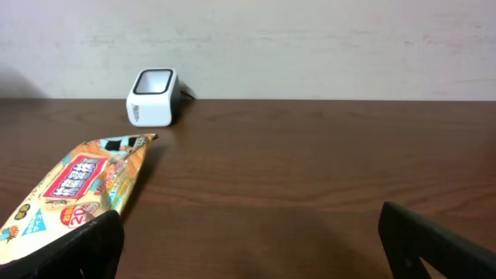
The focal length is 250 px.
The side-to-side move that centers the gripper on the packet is 194mm left.
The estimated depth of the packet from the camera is 301mm.
